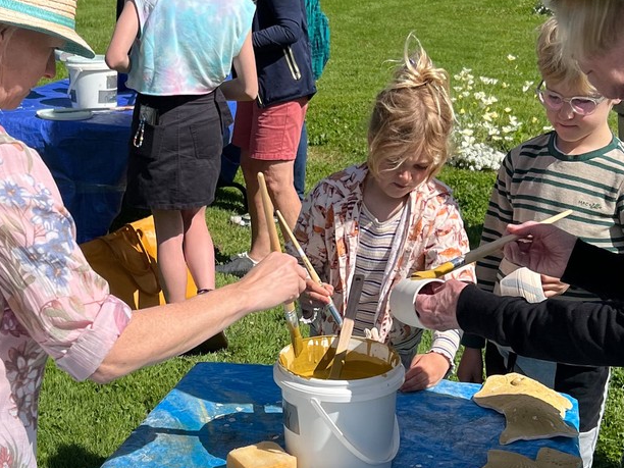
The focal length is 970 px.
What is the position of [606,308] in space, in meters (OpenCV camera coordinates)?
(0.46, 0.12, 1.56)

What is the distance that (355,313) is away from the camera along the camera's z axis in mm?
2793

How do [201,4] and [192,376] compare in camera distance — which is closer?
[192,376]

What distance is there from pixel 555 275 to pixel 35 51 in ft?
3.77

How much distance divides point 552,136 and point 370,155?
1.91ft

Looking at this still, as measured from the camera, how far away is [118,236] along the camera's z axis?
14.5ft

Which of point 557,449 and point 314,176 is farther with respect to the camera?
point 314,176

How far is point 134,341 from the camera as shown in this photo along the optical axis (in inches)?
60.5

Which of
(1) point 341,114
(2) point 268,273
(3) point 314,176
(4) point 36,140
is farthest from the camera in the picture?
(1) point 341,114

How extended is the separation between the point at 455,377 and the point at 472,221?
200 cm

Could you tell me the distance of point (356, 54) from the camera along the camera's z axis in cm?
1196

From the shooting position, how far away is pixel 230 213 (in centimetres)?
607

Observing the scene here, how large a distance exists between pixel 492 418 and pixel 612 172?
879mm

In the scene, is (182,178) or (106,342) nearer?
(106,342)

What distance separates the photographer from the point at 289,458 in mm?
1923

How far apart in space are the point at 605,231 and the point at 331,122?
5.42 m

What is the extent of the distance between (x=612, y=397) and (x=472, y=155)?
3.17m

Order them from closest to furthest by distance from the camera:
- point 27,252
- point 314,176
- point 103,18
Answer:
point 27,252 < point 314,176 < point 103,18

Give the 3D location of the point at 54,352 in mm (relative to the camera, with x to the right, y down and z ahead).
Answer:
(-396, 182, 1472)

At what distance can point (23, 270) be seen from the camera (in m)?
1.40

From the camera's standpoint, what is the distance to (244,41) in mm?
4101

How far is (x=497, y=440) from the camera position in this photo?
85.8 inches

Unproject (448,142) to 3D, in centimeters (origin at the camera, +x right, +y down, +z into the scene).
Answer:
(38, -26, 277)
